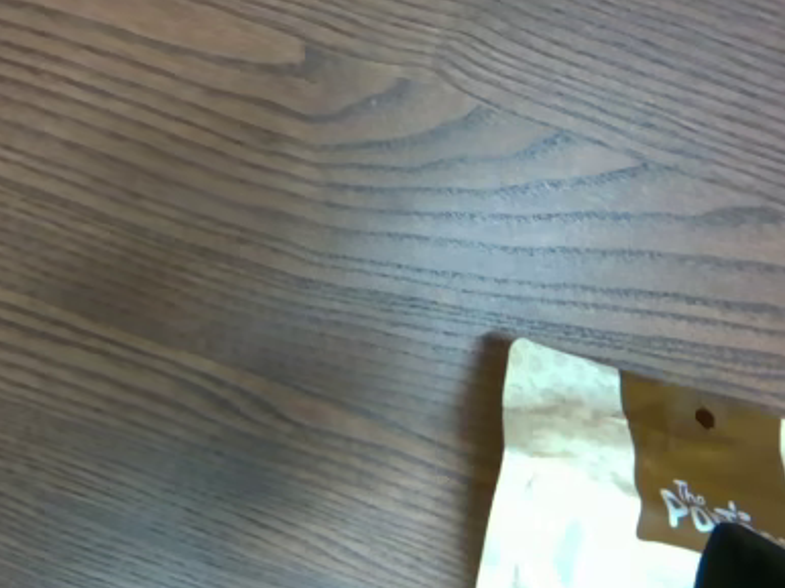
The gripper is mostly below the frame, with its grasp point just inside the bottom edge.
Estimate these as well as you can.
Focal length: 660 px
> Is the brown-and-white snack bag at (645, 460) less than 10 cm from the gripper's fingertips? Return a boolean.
false
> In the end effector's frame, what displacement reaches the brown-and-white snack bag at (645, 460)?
right 12.0 cm, then down 7.1 cm, then forward 11.8 cm
